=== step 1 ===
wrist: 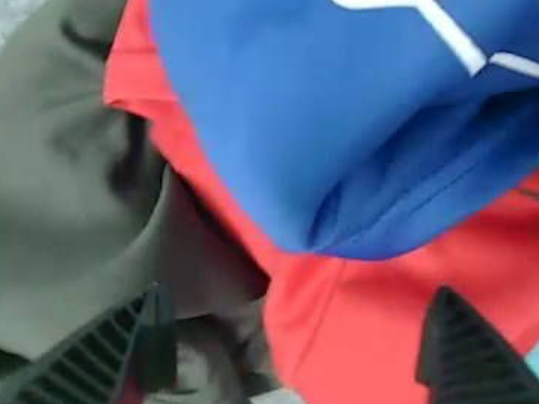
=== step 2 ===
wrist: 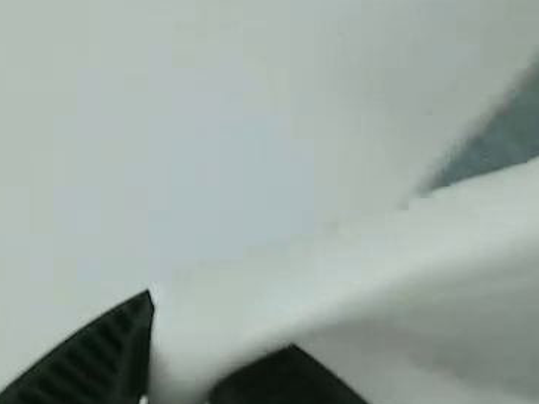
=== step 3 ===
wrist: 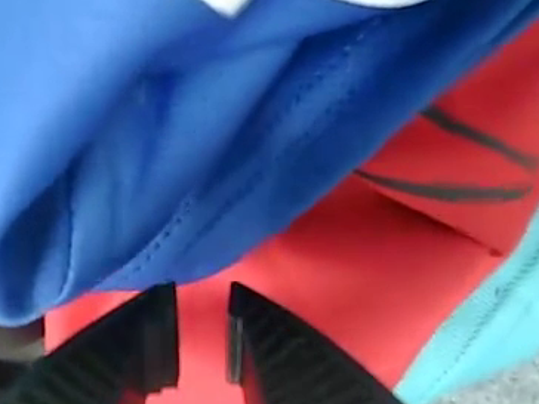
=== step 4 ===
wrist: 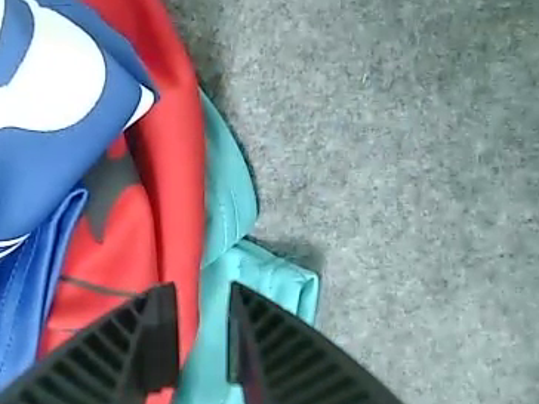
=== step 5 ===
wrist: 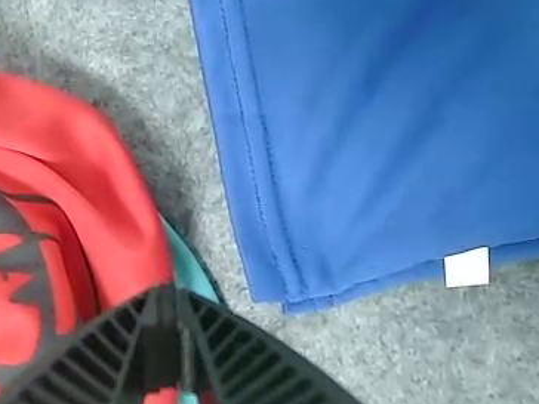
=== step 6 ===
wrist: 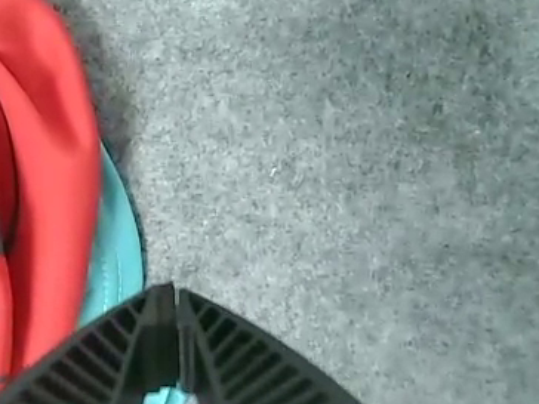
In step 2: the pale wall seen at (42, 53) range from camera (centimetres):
26.3
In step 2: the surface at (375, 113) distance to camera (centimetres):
31.2
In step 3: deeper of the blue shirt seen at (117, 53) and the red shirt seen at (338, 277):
red shirt
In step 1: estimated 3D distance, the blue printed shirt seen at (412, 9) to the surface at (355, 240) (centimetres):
7.9
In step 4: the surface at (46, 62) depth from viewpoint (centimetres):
17.0
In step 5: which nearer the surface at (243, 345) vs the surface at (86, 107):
surface at (243, 345)
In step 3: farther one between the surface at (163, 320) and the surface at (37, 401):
surface at (163, 320)
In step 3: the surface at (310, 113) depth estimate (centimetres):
11.9
